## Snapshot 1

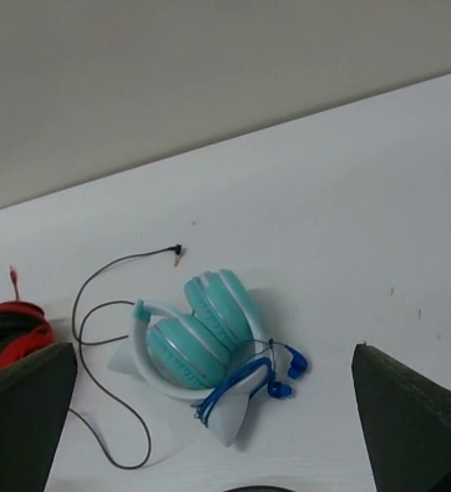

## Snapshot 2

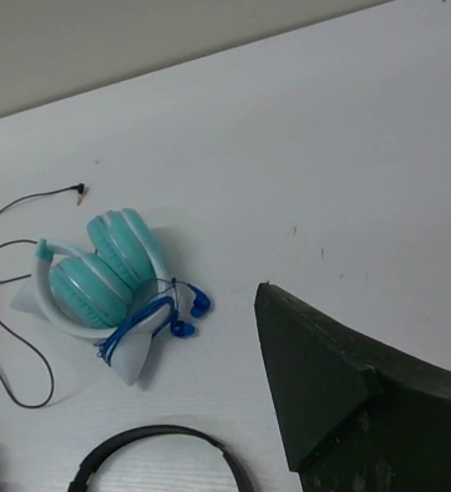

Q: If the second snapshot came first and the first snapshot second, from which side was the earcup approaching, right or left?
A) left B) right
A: A
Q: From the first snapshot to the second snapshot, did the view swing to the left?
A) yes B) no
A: B
